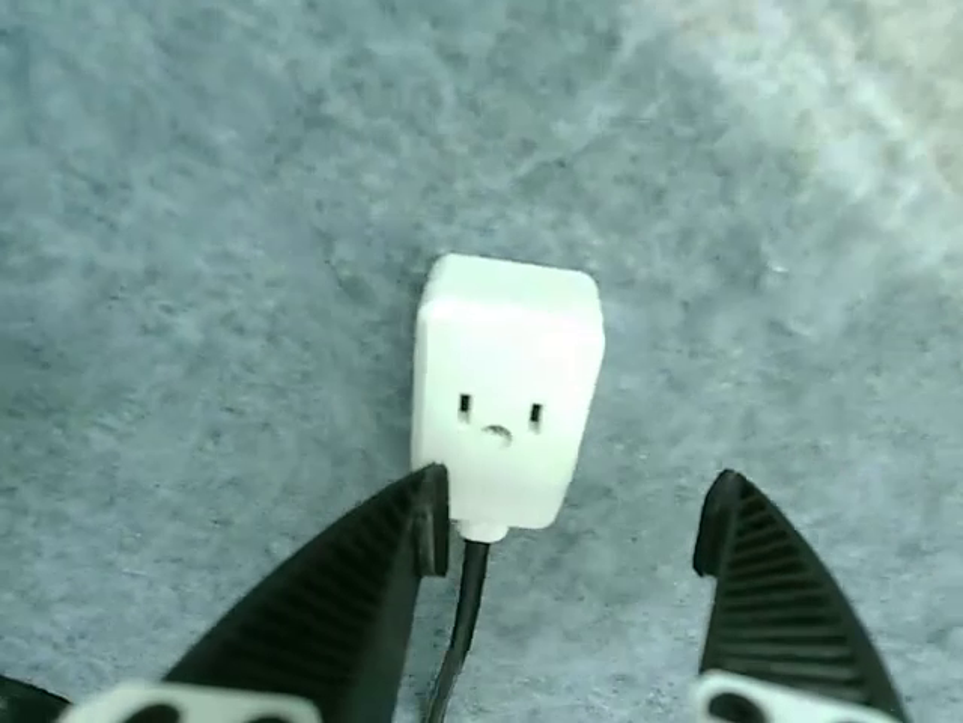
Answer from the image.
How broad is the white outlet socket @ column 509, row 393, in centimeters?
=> Around 3.1 cm across.
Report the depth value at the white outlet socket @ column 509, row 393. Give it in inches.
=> It's 4.6 in away.
